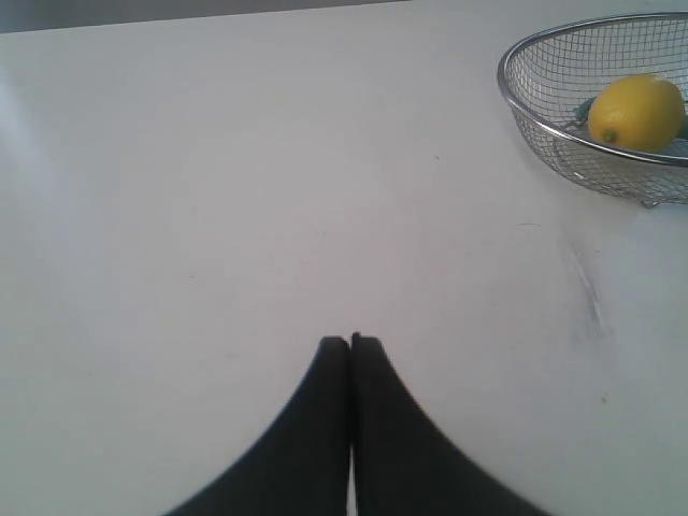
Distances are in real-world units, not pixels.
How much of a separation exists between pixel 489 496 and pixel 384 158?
366 millimetres

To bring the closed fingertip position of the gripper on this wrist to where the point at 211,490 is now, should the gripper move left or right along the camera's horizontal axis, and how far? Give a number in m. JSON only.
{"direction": "left", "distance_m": 0.017}

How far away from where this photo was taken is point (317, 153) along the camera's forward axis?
42.7cm

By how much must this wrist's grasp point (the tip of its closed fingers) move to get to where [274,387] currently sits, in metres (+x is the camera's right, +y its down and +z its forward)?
(-0.035, 0.044, 0.142)

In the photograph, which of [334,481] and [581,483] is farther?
[581,483]

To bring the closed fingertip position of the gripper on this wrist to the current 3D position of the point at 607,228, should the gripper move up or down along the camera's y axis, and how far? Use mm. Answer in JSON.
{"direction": "up", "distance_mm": 35}

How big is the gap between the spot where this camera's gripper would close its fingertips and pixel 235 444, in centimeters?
14.4

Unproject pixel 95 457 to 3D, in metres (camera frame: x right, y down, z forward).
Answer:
(-0.109, 0.099, 0.236)

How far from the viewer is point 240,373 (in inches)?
10.54

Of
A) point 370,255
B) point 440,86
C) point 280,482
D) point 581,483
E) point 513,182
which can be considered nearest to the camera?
point 280,482

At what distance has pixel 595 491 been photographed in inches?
8.65

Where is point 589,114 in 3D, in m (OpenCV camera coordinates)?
(0.179, -0.086, 0.387)

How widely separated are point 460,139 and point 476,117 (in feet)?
0.12

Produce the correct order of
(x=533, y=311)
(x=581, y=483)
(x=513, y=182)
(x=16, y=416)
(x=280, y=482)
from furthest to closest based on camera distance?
(x=513, y=182)
(x=533, y=311)
(x=16, y=416)
(x=581, y=483)
(x=280, y=482)

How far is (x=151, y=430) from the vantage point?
0.806 feet

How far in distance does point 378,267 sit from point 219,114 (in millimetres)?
245

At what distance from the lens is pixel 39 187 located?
40.0 centimetres

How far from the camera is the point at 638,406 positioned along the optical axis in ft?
0.82

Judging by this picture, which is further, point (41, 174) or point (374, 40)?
point (374, 40)

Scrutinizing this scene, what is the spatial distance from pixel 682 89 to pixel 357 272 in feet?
1.10

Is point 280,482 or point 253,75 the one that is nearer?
point 280,482

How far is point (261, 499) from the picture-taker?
0.201ft

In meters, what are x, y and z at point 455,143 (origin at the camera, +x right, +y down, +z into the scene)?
(0.092, -0.073, 0.430)

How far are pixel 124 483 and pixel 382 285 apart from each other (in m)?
0.16

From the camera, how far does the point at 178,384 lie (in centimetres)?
26.4

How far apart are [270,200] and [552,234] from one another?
0.19 m

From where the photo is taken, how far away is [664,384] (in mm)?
258
